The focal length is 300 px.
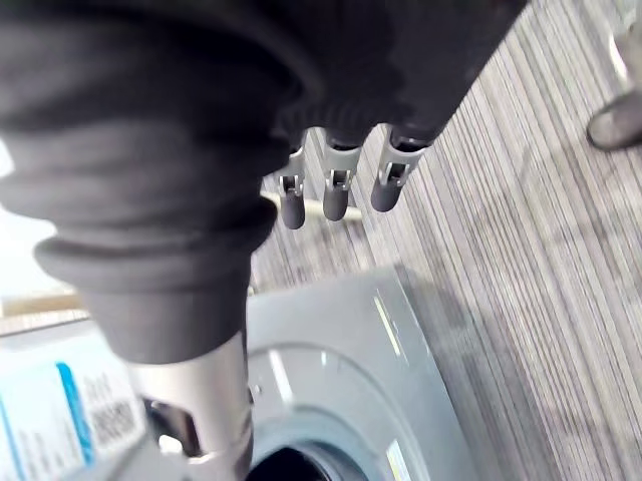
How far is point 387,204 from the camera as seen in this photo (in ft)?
0.543

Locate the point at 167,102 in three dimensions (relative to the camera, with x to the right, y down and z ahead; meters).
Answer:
(-0.018, -0.019, 0.038)

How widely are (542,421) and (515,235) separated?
0.308 meters

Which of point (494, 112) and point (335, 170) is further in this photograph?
point (494, 112)

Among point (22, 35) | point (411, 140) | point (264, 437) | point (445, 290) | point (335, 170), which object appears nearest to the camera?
point (22, 35)

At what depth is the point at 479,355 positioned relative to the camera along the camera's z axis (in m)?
0.533

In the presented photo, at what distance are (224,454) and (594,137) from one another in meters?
0.574

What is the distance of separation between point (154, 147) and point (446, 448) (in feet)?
2.099

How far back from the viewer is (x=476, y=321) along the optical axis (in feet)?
1.734

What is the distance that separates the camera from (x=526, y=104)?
453 mm

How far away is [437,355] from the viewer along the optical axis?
0.576 metres

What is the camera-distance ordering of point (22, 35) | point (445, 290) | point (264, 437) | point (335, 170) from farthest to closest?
point (445, 290) > point (264, 437) > point (335, 170) > point (22, 35)

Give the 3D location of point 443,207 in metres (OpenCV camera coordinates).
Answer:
(0.236, -0.085, 0.539)

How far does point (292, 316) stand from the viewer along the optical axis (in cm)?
37.4

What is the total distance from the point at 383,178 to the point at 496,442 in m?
0.617

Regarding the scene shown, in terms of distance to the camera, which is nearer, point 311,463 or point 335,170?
point 335,170

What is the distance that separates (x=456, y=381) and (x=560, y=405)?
0.153 metres

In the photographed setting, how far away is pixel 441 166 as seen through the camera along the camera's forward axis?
53.3 cm

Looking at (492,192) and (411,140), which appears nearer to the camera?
(411,140)

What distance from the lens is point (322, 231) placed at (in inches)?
27.82

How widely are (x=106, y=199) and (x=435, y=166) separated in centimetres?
57.6

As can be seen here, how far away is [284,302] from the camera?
0.374 meters

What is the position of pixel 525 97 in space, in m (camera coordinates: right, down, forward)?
(0.324, -0.241, 0.453)
